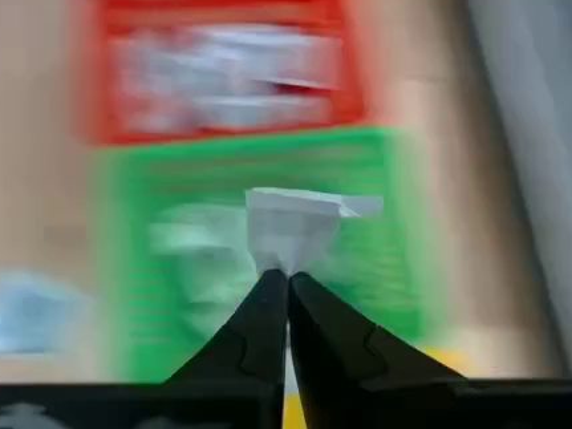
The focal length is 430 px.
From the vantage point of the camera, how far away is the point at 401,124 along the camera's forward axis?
0.306 metres

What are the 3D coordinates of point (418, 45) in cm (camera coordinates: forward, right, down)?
(32.7, 9.7, -12.4)

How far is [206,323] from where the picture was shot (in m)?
0.242

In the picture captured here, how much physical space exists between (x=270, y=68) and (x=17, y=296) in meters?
0.206

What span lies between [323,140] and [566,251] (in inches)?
7.68

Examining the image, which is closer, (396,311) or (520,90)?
(396,311)

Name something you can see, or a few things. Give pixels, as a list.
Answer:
- white packet (296, 223)

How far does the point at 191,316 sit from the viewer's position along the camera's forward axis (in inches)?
9.55

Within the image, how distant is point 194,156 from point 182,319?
0.093 metres

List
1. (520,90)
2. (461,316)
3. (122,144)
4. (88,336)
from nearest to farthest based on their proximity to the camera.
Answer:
1. (88,336)
2. (122,144)
3. (461,316)
4. (520,90)

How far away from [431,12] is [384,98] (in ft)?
0.290

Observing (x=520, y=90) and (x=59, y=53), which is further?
(x=520, y=90)

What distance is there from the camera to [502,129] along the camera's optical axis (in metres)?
0.320

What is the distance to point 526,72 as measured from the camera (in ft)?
1.101

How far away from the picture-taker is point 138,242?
250 millimetres

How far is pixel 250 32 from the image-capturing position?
0.287 metres

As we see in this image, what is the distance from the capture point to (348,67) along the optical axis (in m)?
0.297

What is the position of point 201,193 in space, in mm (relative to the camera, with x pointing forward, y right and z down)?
(256, -51, -13)
